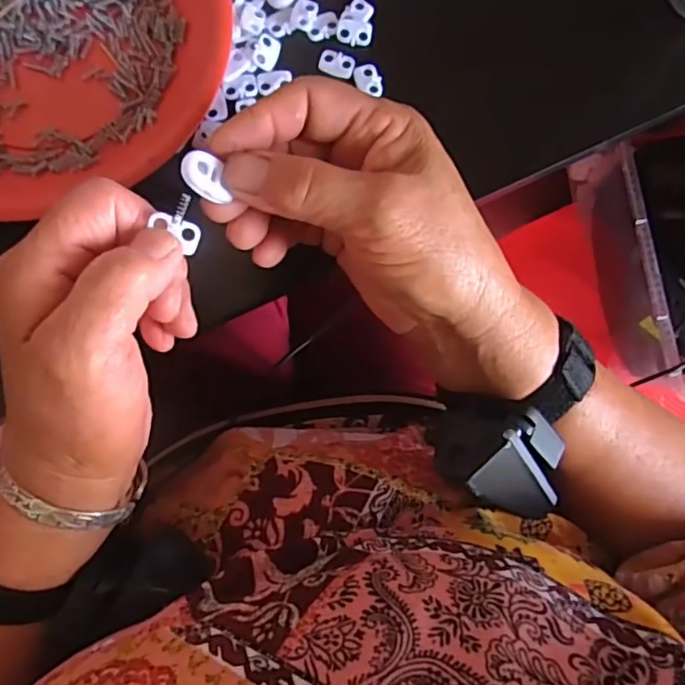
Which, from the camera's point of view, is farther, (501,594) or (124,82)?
(124,82)

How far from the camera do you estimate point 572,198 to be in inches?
23.93

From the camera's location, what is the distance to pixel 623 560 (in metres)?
0.287

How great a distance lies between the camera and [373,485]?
0.281 m

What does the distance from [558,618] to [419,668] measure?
50 millimetres

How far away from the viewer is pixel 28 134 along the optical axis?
303 mm

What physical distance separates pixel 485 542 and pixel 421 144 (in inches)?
6.06

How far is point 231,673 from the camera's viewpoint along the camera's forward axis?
19.4 centimetres

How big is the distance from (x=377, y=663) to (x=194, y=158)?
0.589 ft

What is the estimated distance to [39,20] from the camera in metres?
0.306

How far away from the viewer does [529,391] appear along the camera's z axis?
0.820 ft

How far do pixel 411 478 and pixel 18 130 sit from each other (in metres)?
0.263

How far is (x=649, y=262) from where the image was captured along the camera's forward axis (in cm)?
45.6

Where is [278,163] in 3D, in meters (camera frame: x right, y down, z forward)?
(-0.023, -0.065, 0.215)

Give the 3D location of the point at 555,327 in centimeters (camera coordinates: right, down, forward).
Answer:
(9.1, -0.7, 25.1)

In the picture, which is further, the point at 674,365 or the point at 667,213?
the point at 667,213

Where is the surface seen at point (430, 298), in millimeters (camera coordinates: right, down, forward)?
(33, -17, 224)

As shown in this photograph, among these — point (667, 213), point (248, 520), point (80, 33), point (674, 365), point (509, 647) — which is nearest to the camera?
point (509, 647)

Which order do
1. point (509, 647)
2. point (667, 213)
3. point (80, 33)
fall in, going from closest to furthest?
point (509, 647)
point (80, 33)
point (667, 213)

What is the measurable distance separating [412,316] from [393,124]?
7.6 cm

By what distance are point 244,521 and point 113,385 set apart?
0.113 metres

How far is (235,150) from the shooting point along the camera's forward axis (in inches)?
8.59
